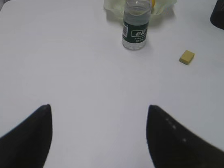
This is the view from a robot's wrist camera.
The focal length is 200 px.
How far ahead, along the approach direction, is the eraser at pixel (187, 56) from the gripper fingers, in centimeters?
33.2 centimeters ahead.
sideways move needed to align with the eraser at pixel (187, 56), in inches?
Should be 8.1 inches to the right.
